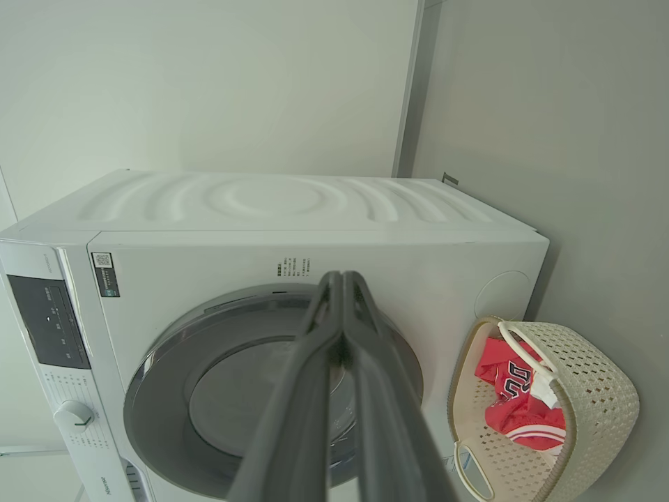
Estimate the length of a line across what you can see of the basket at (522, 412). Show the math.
Real span ≈ 28.2 cm
Endpoints: (449, 404), (633, 425)
Span in the image = √((633 − 449)² + (425 − 404)²) = 185 px
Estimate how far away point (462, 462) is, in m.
0.590
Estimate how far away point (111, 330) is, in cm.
46.7
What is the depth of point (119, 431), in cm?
54.3
